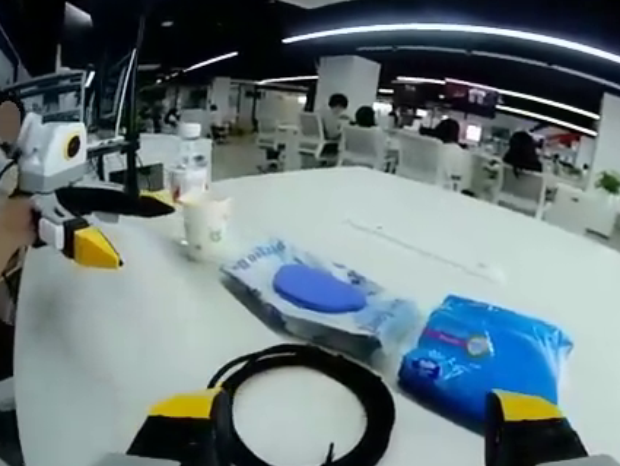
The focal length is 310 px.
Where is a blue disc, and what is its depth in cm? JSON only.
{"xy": [317, 294], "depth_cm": 32.0}
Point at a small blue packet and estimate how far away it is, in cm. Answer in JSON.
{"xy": [487, 355], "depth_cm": 21.3}
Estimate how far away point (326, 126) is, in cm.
367.3
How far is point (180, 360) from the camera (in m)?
0.228
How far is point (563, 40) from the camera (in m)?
2.505
